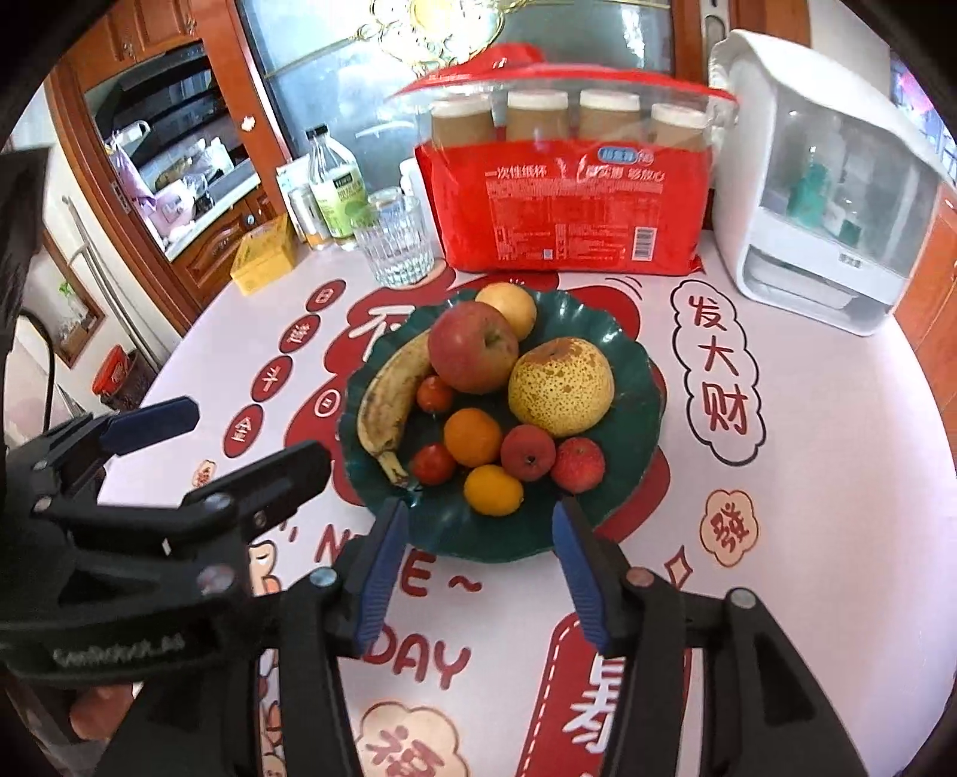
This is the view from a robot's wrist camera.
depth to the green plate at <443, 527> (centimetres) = 22
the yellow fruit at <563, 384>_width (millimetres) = 65
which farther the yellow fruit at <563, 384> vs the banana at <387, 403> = banana
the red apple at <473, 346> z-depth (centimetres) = 23
